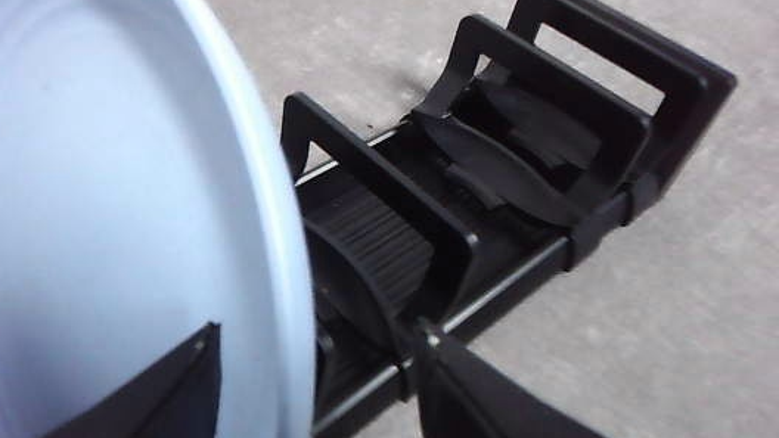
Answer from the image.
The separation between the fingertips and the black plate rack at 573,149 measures 9.9 in.
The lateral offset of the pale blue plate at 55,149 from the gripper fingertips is 3.1 in left.
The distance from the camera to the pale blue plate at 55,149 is 7.9 in.
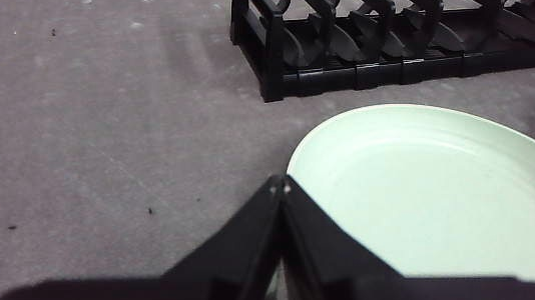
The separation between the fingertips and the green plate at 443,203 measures 7.8 in.
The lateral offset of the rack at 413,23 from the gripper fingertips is 5.1 in right.
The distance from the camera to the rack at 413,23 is 17.6 in.
